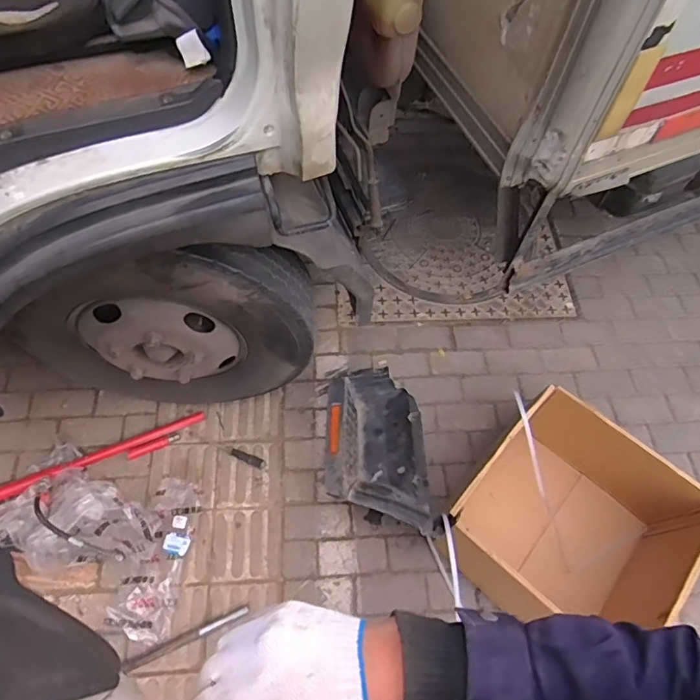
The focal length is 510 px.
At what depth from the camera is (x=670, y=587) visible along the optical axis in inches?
54.74

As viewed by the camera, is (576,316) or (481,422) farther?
(576,316)

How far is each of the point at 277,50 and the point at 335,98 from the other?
11.2 cm

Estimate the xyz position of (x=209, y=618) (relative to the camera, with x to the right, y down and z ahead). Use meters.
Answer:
(-0.372, 0.708, 1.348)

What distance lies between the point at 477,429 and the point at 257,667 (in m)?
1.370

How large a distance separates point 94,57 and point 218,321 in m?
0.559

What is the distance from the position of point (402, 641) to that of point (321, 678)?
6.3 centimetres

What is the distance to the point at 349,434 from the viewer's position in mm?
1480

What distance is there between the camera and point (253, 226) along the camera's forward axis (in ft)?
2.976

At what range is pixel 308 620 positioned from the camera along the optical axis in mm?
379

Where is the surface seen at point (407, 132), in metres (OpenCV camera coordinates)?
(0.233, -0.888, 2.082)

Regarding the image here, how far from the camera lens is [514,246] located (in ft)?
4.379

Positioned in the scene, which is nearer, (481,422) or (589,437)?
(589,437)

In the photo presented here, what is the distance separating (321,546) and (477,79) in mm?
1206

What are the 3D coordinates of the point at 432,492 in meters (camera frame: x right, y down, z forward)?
(0.246, 0.424, 1.523)

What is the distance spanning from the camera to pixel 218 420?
5.285ft

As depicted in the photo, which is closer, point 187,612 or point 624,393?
point 187,612

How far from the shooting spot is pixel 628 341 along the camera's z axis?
5.870 feet

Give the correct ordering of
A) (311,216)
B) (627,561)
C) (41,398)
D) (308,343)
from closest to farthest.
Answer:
(311,216), (308,343), (627,561), (41,398)

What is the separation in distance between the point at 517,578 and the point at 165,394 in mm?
1069

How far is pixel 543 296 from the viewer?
1.886 meters

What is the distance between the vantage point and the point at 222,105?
2.667ft

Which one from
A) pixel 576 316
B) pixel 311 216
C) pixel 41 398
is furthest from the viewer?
pixel 576 316
